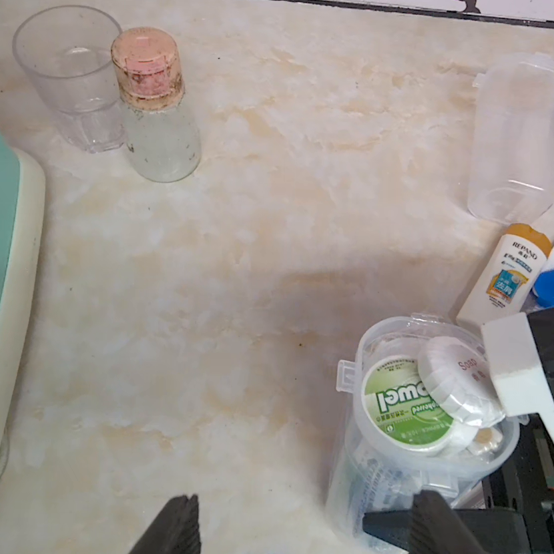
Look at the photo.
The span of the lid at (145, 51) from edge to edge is 4.5 cm.
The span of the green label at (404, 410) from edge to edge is 2.8 cm.
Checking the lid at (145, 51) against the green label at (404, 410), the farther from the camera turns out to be the lid.
